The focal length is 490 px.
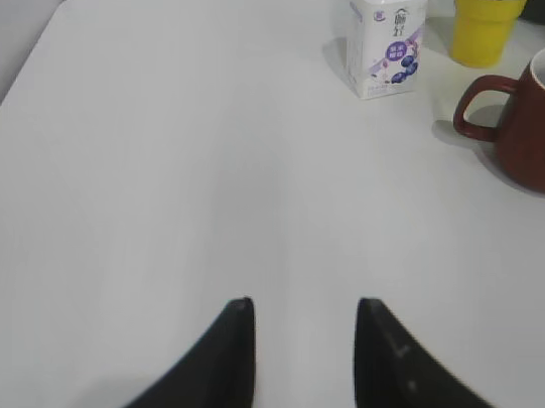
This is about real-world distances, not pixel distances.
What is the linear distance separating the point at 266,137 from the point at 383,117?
0.350 ft

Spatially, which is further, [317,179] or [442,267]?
[317,179]

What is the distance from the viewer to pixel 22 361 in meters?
0.308

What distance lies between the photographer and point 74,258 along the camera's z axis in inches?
14.10

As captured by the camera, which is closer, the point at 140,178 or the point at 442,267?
the point at 442,267

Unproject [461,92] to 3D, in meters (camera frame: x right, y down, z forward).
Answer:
(0.177, -0.105, 0.458)

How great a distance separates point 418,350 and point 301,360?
215 millimetres

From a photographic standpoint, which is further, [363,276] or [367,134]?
[367,134]

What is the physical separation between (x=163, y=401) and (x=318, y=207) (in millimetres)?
305

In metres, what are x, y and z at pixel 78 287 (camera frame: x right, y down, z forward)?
(-0.130, 0.056, 0.341)

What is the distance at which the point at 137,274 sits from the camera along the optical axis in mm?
345

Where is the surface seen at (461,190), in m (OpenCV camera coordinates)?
(0.146, -0.010, 0.377)

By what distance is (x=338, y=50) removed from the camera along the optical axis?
1.693 ft

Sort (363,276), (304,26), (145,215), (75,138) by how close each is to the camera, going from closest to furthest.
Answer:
(363,276), (145,215), (75,138), (304,26)

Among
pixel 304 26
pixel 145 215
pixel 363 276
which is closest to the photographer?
pixel 363 276

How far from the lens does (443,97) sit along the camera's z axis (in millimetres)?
454

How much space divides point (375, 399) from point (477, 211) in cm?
30.1

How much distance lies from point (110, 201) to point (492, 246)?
0.935 ft

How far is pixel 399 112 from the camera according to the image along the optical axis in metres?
0.444

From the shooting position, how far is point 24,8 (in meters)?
0.546

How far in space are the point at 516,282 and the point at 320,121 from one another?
21.0cm

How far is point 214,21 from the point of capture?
57.0 centimetres

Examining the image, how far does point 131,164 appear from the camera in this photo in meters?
0.419
